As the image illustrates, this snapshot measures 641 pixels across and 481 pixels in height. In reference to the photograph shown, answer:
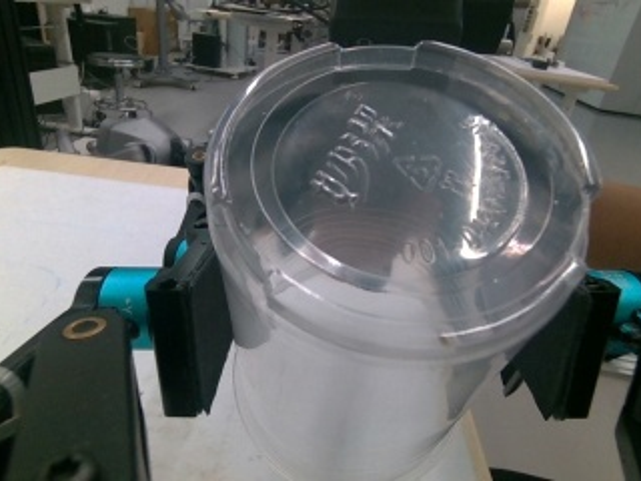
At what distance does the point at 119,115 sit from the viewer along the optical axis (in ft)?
8.565

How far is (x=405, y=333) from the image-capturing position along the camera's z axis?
71 millimetres

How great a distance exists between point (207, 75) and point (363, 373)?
4.936 m

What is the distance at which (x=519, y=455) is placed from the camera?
0.896 metres

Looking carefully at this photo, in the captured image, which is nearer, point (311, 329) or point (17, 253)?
point (311, 329)

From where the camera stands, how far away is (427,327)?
7.2cm

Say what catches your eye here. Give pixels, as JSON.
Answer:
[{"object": "clear cup", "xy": [397, 201]}]

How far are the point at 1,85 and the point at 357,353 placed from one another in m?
1.424

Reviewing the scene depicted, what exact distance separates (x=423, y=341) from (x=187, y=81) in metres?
4.157

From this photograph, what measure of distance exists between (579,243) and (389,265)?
3.6cm

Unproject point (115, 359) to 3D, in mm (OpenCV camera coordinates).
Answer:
(-29, 17, 62)

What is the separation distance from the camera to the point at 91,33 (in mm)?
2876

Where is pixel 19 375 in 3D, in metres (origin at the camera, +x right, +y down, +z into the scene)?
(-0.045, 0.020, 0.064)

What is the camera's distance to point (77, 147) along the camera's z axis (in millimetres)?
2193

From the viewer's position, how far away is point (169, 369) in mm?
79

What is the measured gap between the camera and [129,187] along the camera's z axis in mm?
525

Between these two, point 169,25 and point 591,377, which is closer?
point 591,377

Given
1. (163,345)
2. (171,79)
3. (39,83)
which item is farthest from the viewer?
(171,79)
